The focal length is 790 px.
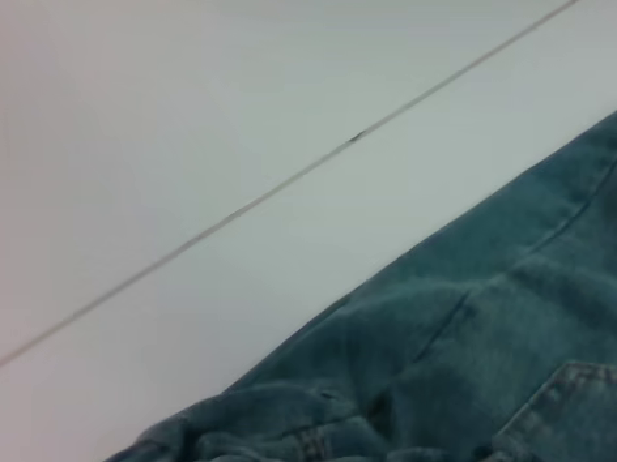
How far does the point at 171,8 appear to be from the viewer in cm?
69.1

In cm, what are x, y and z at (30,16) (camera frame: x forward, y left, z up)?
(68.0, 23.5, 18.3)

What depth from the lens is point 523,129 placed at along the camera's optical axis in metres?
0.526

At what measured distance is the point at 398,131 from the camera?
1.727ft

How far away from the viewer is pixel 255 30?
2.144 ft

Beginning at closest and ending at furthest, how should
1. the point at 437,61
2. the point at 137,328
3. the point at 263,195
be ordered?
the point at 137,328 < the point at 263,195 < the point at 437,61

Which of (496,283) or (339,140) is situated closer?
(496,283)

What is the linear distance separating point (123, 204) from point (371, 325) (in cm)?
18.2

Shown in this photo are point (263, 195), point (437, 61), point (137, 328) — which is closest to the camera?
point (137, 328)

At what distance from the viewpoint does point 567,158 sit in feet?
1.541

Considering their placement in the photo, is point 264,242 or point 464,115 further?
point 464,115

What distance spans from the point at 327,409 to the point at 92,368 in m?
0.115

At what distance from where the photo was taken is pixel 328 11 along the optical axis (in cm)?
68.1

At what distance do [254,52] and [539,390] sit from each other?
37.6 cm

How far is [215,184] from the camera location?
1.569ft

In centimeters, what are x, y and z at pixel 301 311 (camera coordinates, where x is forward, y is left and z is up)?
(39.2, 0.4, -4.0)

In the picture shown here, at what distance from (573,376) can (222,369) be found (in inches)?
6.05

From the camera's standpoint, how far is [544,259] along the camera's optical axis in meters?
0.405

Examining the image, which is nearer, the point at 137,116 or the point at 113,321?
the point at 113,321

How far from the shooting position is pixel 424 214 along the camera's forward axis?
1.486 feet

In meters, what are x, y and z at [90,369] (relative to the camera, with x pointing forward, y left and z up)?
(0.365, 0.099, -0.063)

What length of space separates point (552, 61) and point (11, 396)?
1.468 ft

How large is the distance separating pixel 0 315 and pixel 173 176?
0.445 feet
